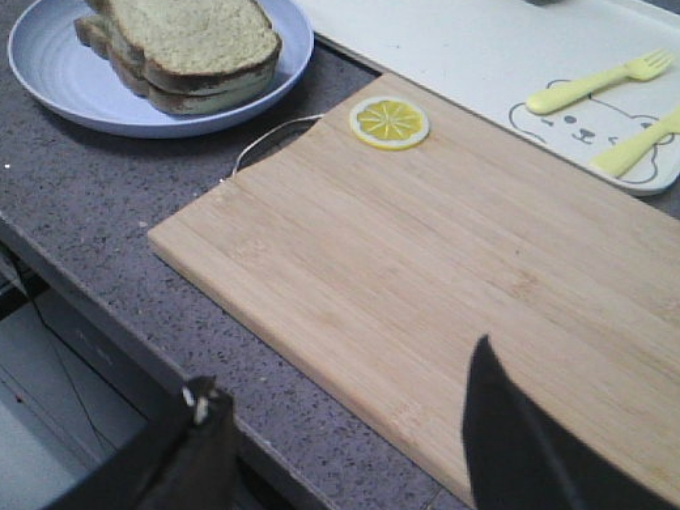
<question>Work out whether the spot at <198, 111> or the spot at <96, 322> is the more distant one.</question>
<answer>spot at <198, 111></answer>
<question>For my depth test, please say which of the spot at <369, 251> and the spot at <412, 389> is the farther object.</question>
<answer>spot at <369, 251></answer>
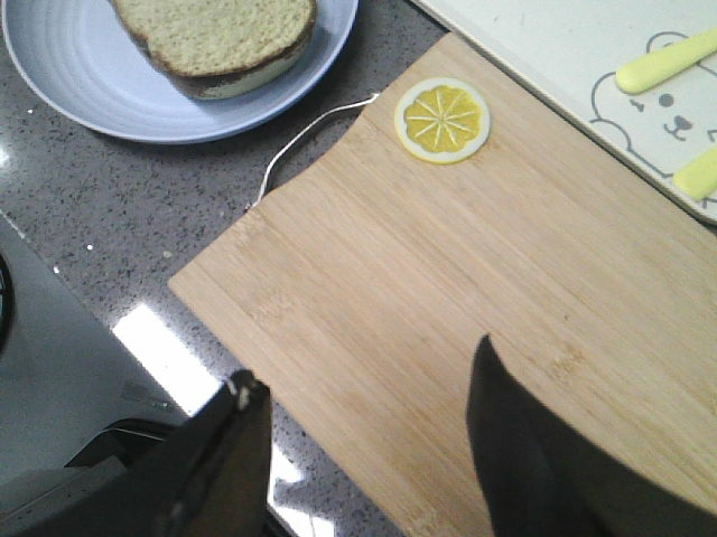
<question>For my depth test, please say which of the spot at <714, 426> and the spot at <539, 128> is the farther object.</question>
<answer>spot at <539, 128></answer>
